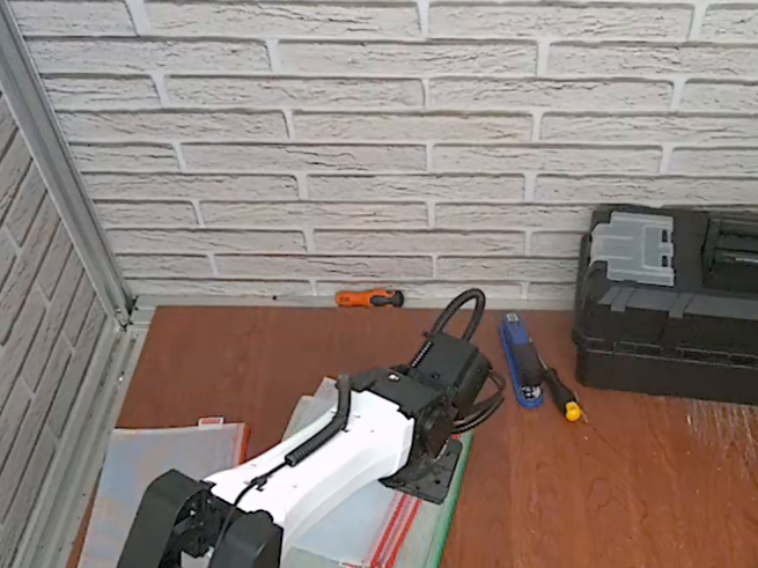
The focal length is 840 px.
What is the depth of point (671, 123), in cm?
104.6
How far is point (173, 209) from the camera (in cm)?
115.2
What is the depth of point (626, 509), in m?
1.022
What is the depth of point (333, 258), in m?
1.210
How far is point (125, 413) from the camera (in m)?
1.117
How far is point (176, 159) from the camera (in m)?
1.084
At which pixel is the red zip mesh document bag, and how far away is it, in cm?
(132, 452), 108.5 cm
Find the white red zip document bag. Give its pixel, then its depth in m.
(366, 528), 0.994 m
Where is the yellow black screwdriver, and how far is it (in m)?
(571, 407), 1.085 m
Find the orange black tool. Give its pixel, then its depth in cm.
(343, 299), 125.0 cm
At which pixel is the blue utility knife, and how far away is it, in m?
(529, 371), 1.086 m
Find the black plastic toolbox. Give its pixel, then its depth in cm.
(678, 305), 100.0 cm
